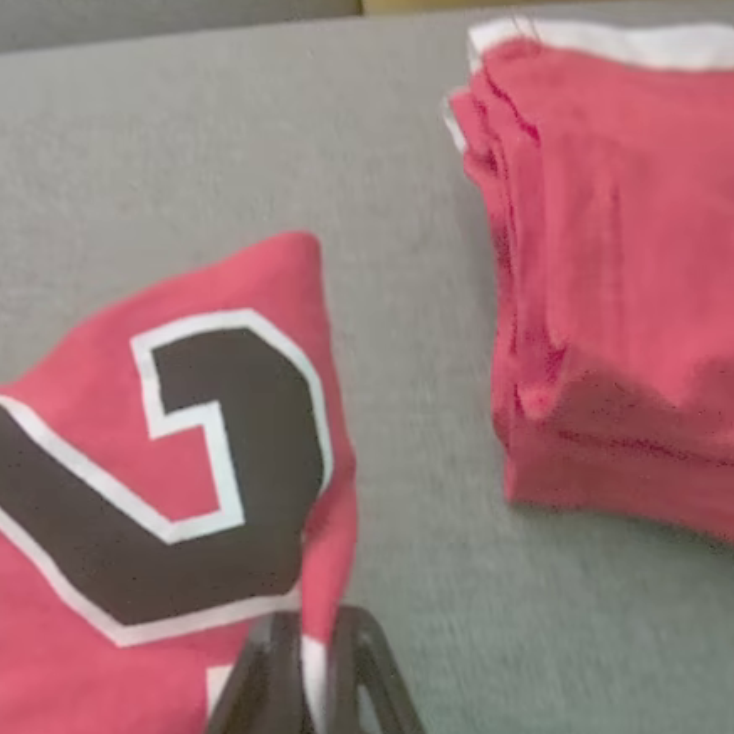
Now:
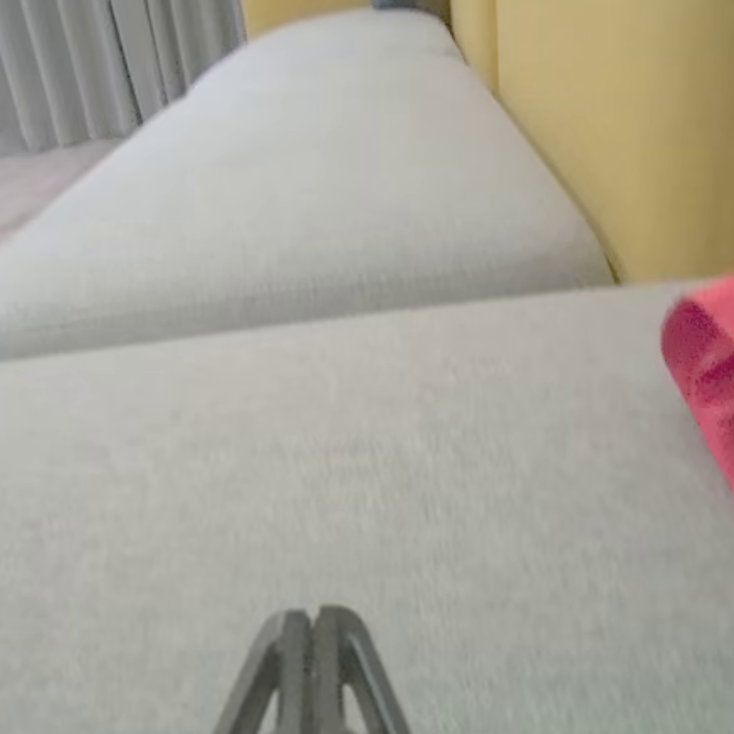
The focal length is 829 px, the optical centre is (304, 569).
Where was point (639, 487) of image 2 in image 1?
hidden
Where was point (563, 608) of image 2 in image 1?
hidden
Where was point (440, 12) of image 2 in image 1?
out of view
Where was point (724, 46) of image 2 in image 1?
out of view
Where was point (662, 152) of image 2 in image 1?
out of view
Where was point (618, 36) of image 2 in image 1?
out of view
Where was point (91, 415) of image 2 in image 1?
out of view
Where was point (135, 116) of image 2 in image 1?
out of view
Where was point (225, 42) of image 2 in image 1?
out of view
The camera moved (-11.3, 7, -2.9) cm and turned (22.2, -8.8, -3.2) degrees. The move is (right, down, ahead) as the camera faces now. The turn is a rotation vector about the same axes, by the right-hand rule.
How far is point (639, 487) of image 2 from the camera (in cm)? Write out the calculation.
Match in image 1: hidden, so can't triangulate
Estimated depth: about 25.4 cm
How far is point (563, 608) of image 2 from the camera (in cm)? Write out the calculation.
Match in image 1: hidden, so can't triangulate
Estimated depth: about 21.8 cm
